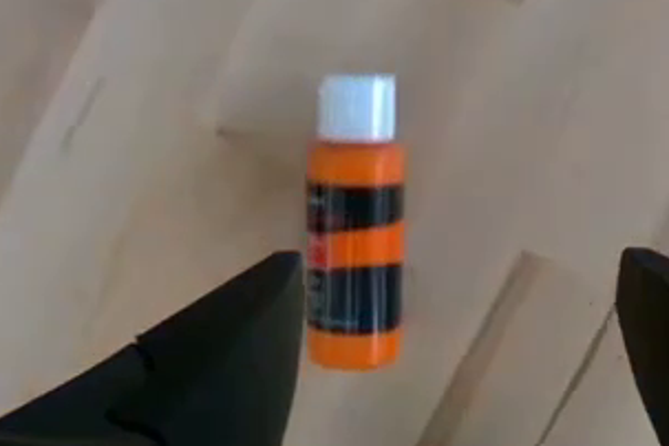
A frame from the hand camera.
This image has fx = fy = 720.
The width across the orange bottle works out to 1.2in.
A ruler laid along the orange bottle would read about 3.9in.
